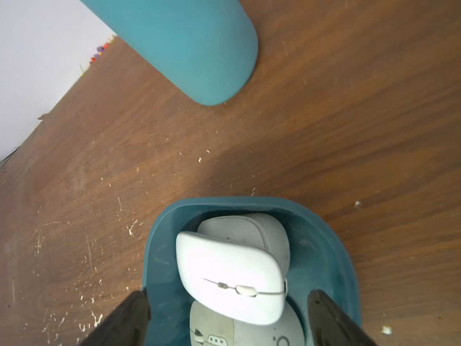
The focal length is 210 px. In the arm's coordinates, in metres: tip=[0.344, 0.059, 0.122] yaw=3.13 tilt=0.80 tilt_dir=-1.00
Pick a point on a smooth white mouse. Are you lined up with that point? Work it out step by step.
Smooth white mouse: at (232, 278)
Where the gripper would land if lowered straight down: (266, 278)
Error right in the image ≈ -0.026 m
Error up in the image ≈ -0.002 m
Image right, in the arm's axes = (cos(yaw), sin(yaw)) = (cos(3.13), sin(3.13)) = (-1.000, 0.012)
Image up, in the arm's axes = (-sin(yaw), cos(yaw)) = (-0.012, -1.000)
Move = error right × image right + error up × image up = -0.026 × (-1.000, 0.012) + (-0.002) × (-0.012, -1.000) = (0.026, 0.002) m
Target = tip + move = (0.344, 0.059) + (0.026, 0.002) = (0.370, 0.061) m
Length of the move = √(0.026² + 0.002²) = 0.026 m
Lined up (within 0.02 m)? 0.026 ≥ 0.02, so no
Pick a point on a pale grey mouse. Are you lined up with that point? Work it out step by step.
Pale grey mouse: at (248, 344)
Where the gripper would land if lowered straight down: (266, 278)
Error right in the image ≈ -0.022 m
Error up in the image ≈ -0.051 m
Image right, in the arm's axes = (cos(yaw), sin(yaw)) = (cos(3.13), sin(3.13)) = (-1.000, 0.012)
Image up, in the arm's axes = (-sin(yaw), cos(yaw)) = (-0.012, -1.000)
Move = error right × image right + error up × image up = -0.022 × (-1.000, 0.012) + (-0.051) × (-0.012, -1.000) = (0.023, 0.051) m
Target = tip + move = (0.344, 0.059) + (0.023, 0.051) = (0.367, 0.110) m
Length of the move = √(0.023² + 0.051²) = 0.056 m
Lined up (within 0.02 m)? 0.056 ≥ 0.02, so no
